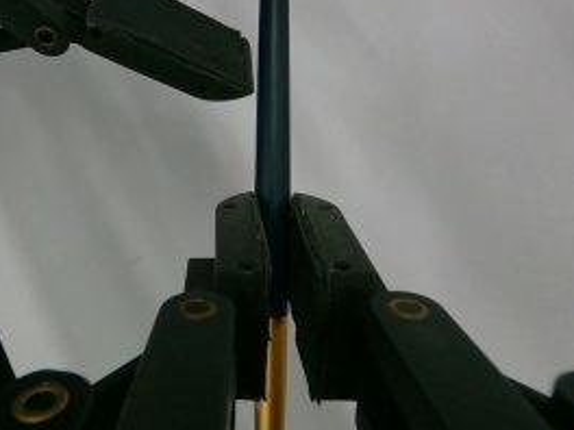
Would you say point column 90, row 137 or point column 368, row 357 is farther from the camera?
Farther: point column 90, row 137

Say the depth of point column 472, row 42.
It's 19.8 cm away.

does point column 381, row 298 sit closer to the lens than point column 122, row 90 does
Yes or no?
Yes.

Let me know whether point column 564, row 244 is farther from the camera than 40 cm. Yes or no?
No.

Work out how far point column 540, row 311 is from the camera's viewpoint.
Approximately 18.6 cm.

